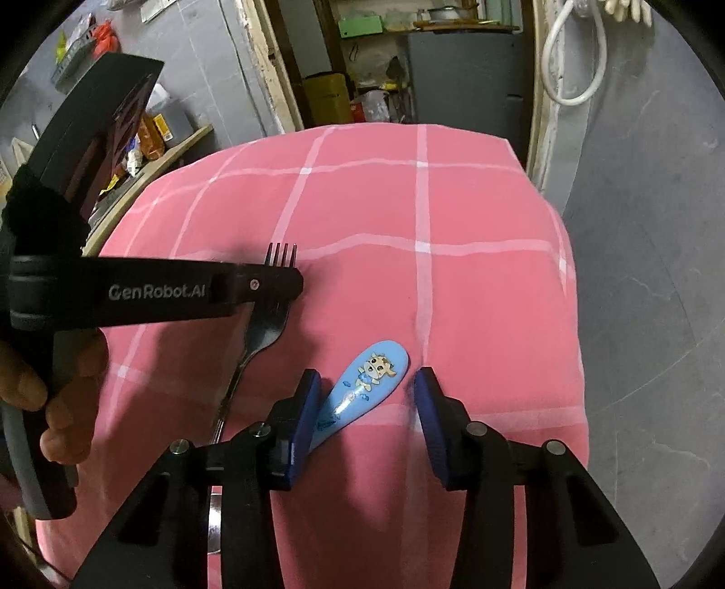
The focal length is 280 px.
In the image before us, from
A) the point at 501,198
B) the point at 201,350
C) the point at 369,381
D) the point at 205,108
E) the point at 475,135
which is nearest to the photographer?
the point at 369,381

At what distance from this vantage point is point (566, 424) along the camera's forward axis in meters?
0.10

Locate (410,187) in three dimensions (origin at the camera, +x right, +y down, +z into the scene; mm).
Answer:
(36, -91, 199)

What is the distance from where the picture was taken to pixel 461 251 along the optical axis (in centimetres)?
15.8

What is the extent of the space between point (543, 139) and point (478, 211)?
68.4cm

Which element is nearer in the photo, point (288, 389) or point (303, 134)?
point (288, 389)

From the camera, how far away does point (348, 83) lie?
48.43 inches

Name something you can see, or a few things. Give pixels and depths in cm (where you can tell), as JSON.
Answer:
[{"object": "cartoon cow", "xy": [363, 381], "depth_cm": 11.8}, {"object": "white hose", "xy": [576, 59]}, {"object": "fork", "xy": [268, 326], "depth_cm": 15.0}]

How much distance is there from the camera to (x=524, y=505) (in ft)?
0.26

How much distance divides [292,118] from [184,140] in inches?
12.85

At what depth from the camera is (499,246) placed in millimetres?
155

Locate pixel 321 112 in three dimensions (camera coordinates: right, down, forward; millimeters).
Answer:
(-241, -1101, 1297)

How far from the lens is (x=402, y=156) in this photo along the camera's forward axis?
0.750 ft

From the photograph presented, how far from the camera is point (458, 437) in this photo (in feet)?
0.23

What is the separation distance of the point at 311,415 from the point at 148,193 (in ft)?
1.37

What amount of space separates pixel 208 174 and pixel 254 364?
24.8cm

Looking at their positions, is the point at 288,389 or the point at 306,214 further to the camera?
the point at 306,214

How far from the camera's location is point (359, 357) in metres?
0.13
